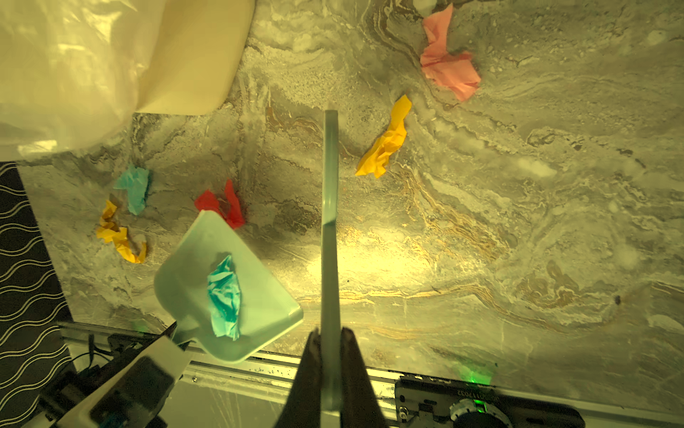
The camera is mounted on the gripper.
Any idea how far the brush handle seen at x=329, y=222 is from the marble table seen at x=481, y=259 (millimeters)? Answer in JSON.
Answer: {"answer_mm": 228}
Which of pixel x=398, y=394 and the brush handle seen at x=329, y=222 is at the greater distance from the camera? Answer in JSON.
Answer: {"answer": "pixel x=398, y=394"}
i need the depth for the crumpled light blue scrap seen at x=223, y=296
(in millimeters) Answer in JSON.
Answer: {"answer_mm": 243}
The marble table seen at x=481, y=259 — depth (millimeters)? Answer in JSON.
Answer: {"answer_mm": 261}
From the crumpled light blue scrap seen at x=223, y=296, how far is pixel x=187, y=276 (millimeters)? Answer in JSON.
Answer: {"answer_mm": 47}
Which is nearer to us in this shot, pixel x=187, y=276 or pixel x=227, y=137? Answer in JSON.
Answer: {"answer": "pixel x=187, y=276"}
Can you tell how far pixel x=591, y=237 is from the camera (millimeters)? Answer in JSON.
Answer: {"answer_mm": 226}
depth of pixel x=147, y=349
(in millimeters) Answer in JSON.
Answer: {"answer_mm": 175}
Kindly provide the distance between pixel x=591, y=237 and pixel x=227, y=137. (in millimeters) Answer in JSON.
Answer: {"answer_mm": 418}
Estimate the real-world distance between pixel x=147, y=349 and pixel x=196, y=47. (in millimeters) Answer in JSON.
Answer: {"answer_mm": 246}
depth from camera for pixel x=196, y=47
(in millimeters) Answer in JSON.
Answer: {"answer_mm": 227}
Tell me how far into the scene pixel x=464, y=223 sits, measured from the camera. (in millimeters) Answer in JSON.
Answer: {"answer_mm": 259}
